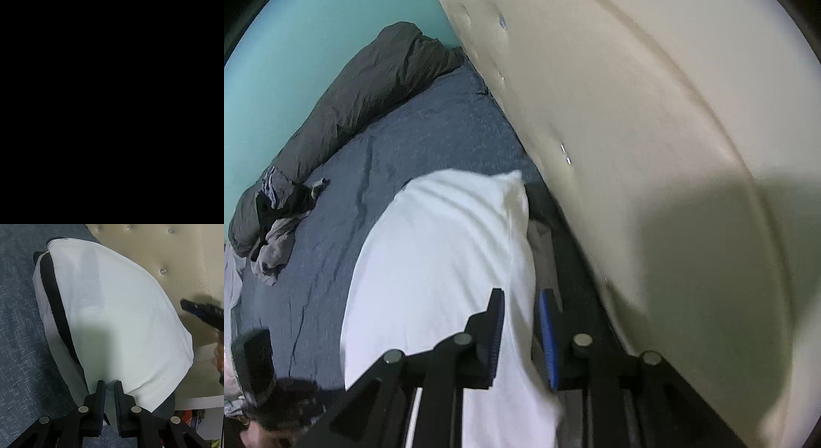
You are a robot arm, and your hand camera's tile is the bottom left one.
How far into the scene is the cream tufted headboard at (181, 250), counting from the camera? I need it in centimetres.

It's roughly 28.8 cm from the lens.

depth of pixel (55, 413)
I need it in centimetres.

About 20.7 cm.

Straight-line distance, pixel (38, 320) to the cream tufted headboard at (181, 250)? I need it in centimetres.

Roughly 44.7 cm.

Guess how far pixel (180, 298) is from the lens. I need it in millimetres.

Estimated at 357 mm.

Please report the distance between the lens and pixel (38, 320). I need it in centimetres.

Roughly 25.2 cm from the viewpoint.

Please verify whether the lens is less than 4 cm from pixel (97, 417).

no

